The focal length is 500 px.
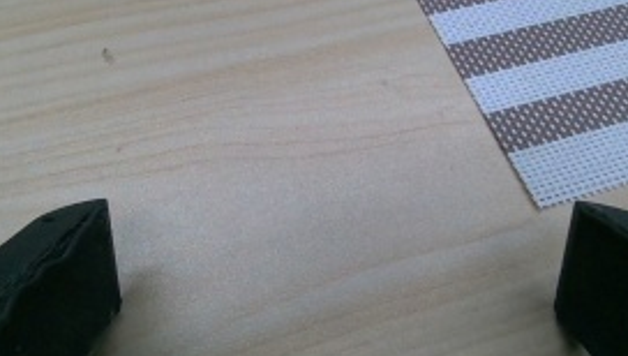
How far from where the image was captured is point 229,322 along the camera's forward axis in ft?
0.313

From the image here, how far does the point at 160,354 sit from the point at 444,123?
0.081 metres

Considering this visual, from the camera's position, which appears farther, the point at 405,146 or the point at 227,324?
the point at 405,146

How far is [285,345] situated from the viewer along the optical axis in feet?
0.308

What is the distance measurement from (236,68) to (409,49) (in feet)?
0.146

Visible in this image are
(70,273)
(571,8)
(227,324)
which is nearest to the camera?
(70,273)

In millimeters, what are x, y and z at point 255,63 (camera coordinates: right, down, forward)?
(-15, -29, 128)

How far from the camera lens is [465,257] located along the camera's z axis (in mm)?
104

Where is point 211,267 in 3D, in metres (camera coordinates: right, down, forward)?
(-0.021, 0.018, 0.101)

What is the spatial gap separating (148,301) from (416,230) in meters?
0.057

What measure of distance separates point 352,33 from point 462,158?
0.045 meters

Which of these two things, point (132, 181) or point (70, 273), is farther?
point (132, 181)

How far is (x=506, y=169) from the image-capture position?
115 mm

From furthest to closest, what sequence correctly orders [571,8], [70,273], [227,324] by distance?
1. [571,8]
2. [227,324]
3. [70,273]

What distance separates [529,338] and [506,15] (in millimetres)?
86

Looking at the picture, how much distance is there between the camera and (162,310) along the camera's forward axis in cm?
9.6

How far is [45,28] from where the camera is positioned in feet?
0.431

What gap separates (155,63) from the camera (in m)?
0.127

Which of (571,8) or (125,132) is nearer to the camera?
(125,132)

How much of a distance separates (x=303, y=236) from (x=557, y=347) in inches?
2.11

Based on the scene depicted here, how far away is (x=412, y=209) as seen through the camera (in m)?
0.109

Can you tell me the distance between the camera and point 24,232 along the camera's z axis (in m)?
0.073

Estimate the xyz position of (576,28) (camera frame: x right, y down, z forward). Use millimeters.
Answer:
(69, -39, 137)
